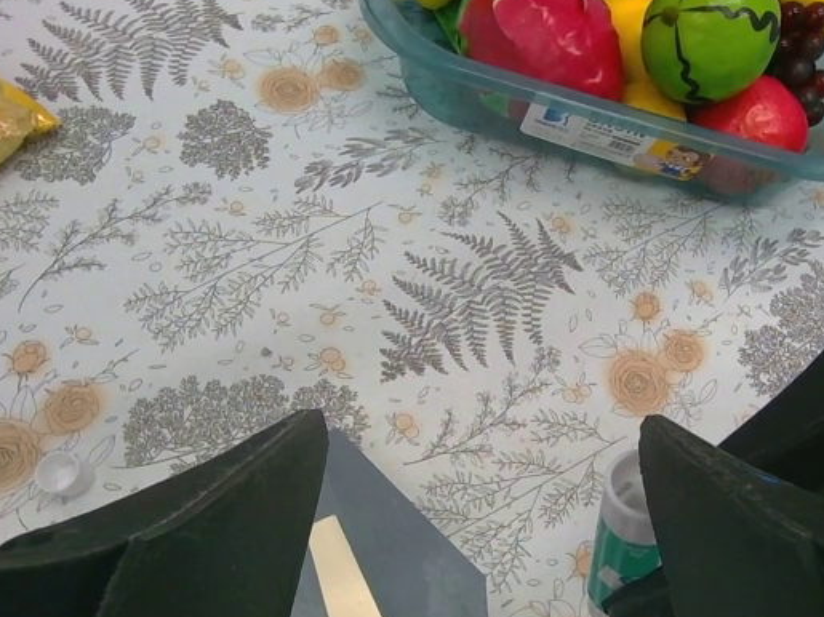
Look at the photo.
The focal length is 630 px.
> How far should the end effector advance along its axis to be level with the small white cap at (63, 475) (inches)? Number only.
2.8
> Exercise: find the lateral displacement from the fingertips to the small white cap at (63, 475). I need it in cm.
left by 21.5
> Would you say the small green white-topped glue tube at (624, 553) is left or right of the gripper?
right
